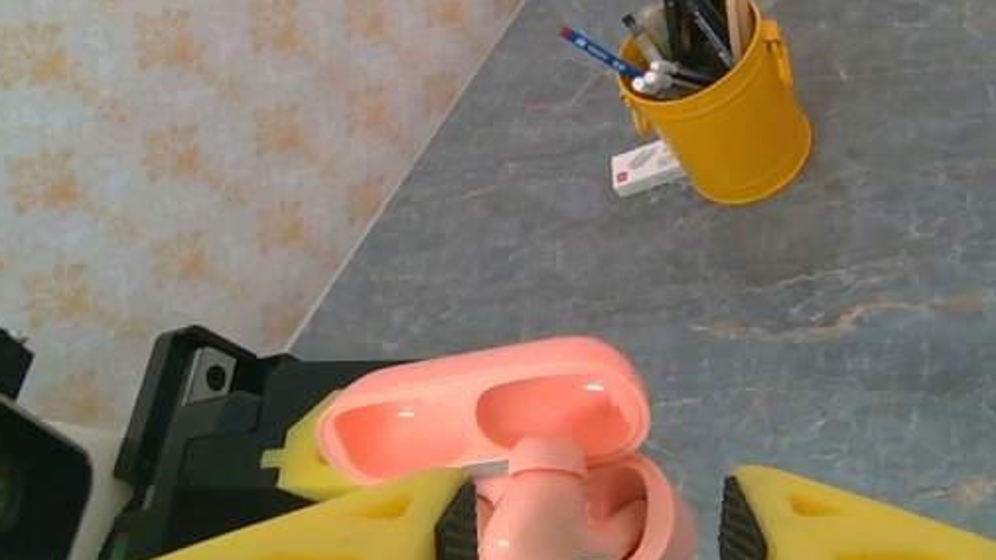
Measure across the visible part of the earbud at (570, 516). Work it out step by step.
Actual size ≈ 2.5 cm
Edge pixels: (503, 492), (637, 540)
Size in pixels = √((637 - 503)² + (540 - 492)²) = 142 px
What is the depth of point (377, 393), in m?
0.132
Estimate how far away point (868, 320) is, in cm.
44.7
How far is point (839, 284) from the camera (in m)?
0.467
